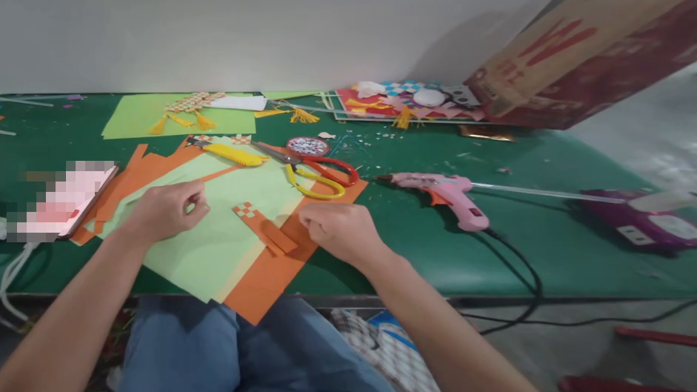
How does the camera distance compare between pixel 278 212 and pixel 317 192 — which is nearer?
pixel 278 212

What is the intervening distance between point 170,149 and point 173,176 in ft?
0.27

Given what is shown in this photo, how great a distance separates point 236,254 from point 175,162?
22.9 centimetres

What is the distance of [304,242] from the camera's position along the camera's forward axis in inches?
12.11

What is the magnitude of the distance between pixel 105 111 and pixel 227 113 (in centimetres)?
27.7

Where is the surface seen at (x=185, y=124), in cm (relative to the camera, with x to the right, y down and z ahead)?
(-30.3, -18.8, 38.8)

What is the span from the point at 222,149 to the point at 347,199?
22.9 cm

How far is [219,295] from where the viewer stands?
0.23 meters

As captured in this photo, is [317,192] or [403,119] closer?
[317,192]

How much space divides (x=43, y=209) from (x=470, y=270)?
57.7cm

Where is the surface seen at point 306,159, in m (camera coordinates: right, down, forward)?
(-0.063, -0.080, 0.409)

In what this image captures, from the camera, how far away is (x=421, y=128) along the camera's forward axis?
573 millimetres

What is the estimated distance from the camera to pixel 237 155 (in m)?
0.36

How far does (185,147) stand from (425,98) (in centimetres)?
50.8

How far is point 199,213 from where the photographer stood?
0.24 m

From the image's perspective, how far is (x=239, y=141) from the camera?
15.80 inches

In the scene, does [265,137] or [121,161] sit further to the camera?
[265,137]

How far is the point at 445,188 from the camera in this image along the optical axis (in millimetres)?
423

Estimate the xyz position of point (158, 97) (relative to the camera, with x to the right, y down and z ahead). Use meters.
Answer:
(-0.416, -0.307, 0.420)

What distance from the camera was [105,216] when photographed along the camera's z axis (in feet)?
0.75

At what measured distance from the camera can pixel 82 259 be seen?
0.20 meters
